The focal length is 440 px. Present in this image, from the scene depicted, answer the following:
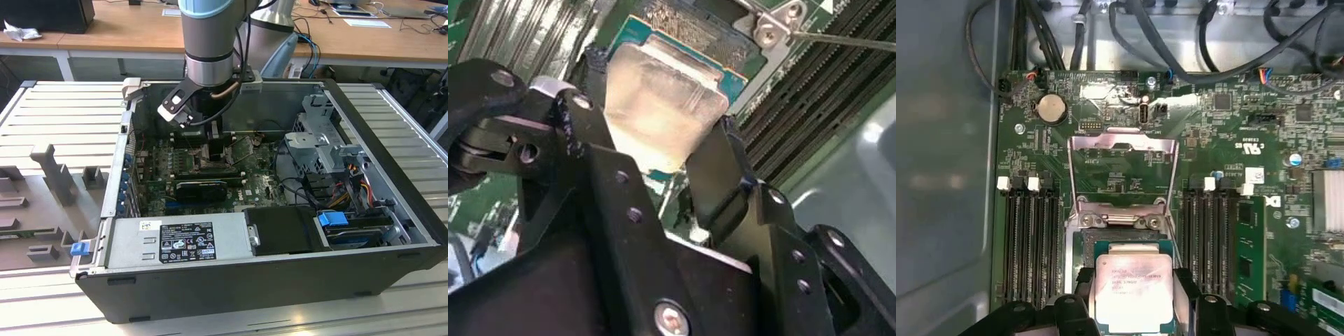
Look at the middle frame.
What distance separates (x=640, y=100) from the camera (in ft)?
0.468

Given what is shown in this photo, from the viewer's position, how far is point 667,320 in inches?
2.52

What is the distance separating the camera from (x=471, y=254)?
0.749 feet

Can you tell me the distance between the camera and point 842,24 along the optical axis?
174 mm

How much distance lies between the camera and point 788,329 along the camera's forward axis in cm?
7.6

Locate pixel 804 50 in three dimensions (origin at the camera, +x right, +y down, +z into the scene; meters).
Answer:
(0.054, -0.048, 0.181)

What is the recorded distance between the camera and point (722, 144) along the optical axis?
0.145 metres

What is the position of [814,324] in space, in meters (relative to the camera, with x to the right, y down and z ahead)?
(0.025, 0.027, 0.082)

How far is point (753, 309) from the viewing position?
0.087m

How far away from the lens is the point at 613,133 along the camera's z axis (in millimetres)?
149

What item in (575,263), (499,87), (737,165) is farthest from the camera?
(737,165)

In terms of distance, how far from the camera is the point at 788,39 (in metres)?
0.174

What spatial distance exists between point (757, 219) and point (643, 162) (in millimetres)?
58

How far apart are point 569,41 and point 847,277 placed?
126 mm

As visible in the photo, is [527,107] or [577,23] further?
[577,23]

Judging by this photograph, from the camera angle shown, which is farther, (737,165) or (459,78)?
(737,165)

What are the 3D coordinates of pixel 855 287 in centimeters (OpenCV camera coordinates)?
(4.1, 2.7, 10.6)

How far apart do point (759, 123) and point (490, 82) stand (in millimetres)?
130

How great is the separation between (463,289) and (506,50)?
0.430ft

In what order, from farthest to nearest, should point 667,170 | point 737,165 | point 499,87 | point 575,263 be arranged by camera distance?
point 667,170, point 737,165, point 499,87, point 575,263

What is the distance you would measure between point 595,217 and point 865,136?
0.164 metres

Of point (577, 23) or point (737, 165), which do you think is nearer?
point (737, 165)
